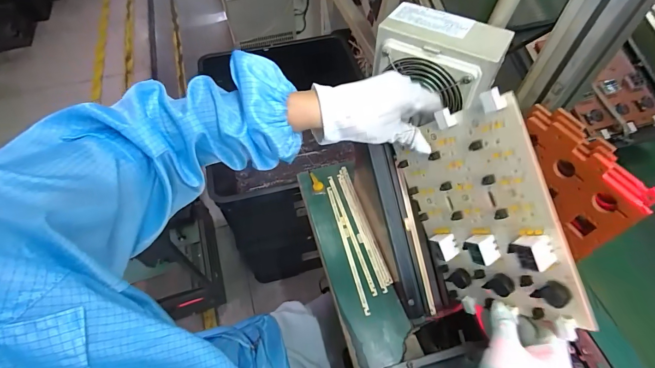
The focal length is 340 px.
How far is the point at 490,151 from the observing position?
0.310 meters

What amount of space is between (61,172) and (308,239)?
2.695 ft

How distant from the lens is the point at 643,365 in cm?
43.2

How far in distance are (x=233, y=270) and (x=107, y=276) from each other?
3.534ft

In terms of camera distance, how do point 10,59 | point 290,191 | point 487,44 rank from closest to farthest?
point 487,44 < point 290,191 < point 10,59

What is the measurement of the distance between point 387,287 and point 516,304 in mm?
175

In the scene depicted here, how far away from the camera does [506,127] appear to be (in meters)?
0.289

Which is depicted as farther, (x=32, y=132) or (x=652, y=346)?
(x=652, y=346)

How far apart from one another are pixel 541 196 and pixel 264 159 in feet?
0.848

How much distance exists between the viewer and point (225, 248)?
4.462 feet

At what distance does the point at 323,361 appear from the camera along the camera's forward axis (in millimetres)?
589

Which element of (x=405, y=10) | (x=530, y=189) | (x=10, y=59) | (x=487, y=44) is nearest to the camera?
(x=530, y=189)

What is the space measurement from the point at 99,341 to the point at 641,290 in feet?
2.200

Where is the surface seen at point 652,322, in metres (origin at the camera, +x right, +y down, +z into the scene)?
(0.447, 0.190, 0.471)

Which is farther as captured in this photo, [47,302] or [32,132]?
[32,132]

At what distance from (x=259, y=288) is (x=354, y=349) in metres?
0.890

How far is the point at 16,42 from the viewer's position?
209.4cm

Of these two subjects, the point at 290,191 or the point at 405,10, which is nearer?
the point at 405,10

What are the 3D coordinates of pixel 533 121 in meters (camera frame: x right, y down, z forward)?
(0.247, -0.075, 0.410)

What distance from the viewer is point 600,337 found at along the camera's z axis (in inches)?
17.63

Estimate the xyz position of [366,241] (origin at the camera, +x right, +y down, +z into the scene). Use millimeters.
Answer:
(61, 88, 527)

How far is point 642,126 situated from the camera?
0.579m

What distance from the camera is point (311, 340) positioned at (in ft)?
1.977
